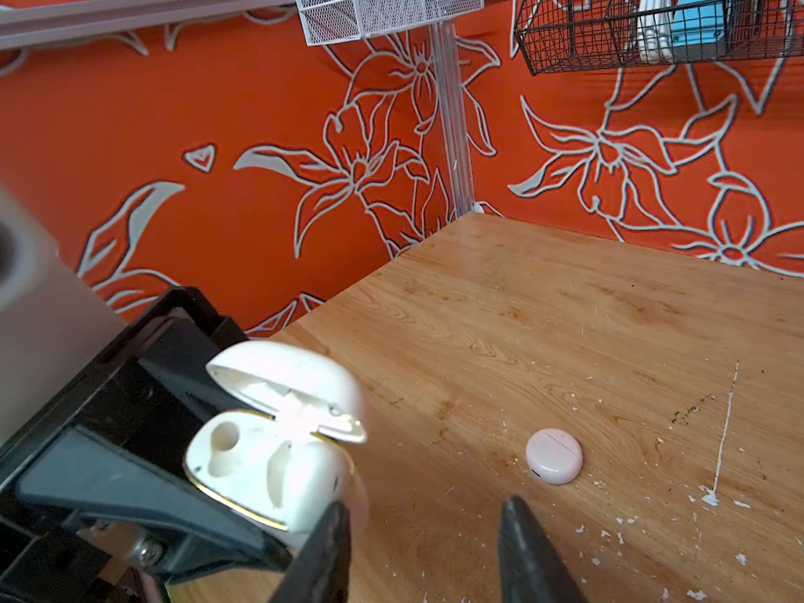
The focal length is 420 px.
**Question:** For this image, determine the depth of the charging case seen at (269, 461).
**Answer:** Approx. 11.4 cm.

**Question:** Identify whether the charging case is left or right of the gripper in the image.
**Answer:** Left.

